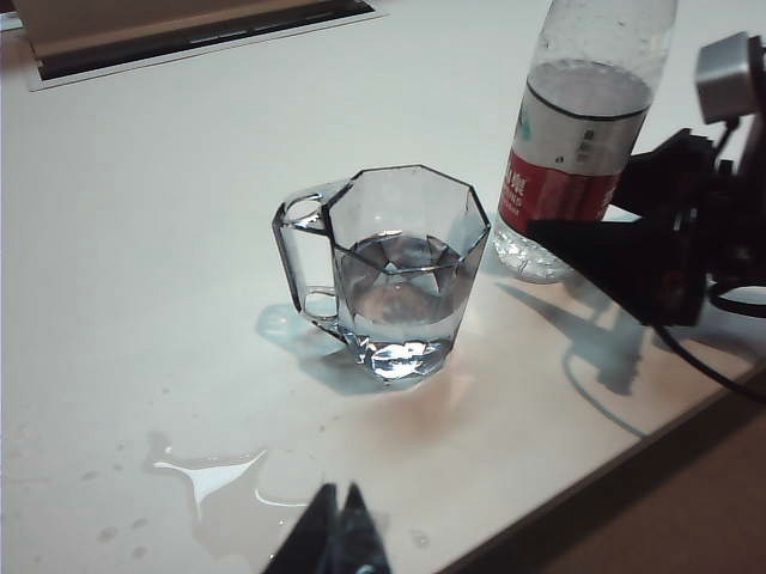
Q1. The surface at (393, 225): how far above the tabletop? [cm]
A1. It's 6.9 centimetres up.

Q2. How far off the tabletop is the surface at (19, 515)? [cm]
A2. Its height is 0.0 centimetres.

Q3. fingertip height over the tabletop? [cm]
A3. I'd estimate 17.7 centimetres.

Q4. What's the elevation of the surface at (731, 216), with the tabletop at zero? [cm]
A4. It's 9.0 centimetres up.

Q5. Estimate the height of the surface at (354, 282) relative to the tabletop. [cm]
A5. Its height is 8.2 centimetres.

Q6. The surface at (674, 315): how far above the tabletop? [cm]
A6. It's 6.0 centimetres up.

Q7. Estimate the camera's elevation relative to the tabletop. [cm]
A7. The camera is at 27.3 centimetres.

